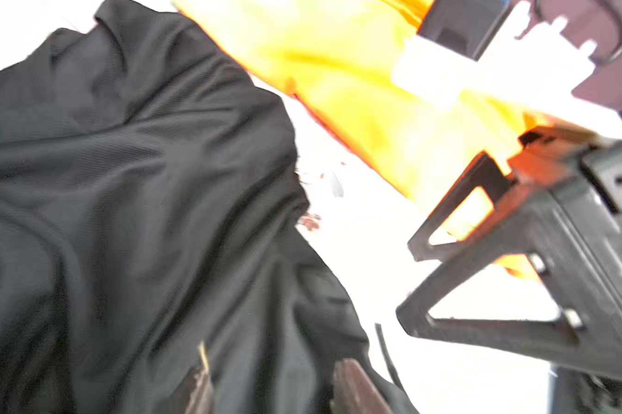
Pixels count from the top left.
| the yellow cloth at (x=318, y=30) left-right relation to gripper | right |
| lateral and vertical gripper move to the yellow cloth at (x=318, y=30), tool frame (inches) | right: 2.2, up: 3.5 |
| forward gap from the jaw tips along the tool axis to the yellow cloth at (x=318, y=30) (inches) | 13.7 |
